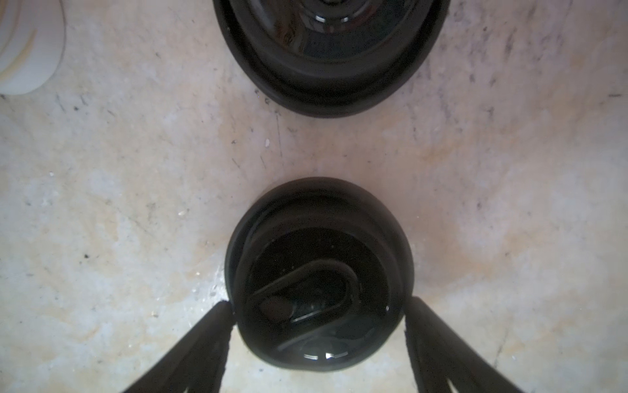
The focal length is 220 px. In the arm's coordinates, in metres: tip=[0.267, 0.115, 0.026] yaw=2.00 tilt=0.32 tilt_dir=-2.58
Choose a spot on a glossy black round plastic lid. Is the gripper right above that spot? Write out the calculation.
Glossy black round plastic lid: pixel (323, 305)
Going straight down, the gripper lands at: (317, 318)
Offset right in the image: about 0.003 m
Offset up in the image: about 0.004 m
Image right, in the arm's axes = (cos(yaw), sin(yaw)) = (cos(2.00), sin(2.00)) = (-0.416, 0.909)
Image up, in the arm's axes = (-sin(yaw), cos(yaw)) = (-0.909, -0.416)
Move = offset right * image right + offset up * image up = 0.003 * (-0.416, 0.909) + 0.004 * (-0.909, -0.416) = (-0.005, 0.001) m
Target = tip + move = (0.267, 0.115) + (-0.005, 0.001) = (0.262, 0.116) m
Distance to move = sqrt((-0.005)^2 + 0.001^2) = 0.005 m
Lined up (within 0.02 m)? 0.005 < 0.02, so yes
